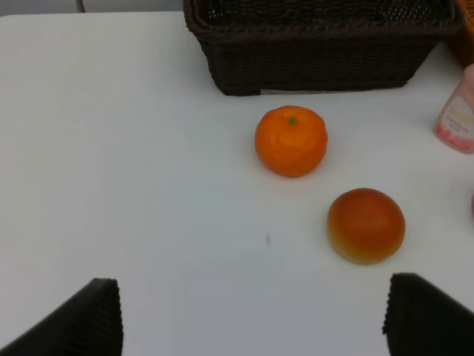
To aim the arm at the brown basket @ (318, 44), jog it 0.075 metres right and 0.025 metres up.
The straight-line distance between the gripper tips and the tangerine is 0.299 metres.
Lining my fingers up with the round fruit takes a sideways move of 0.097 metres right.
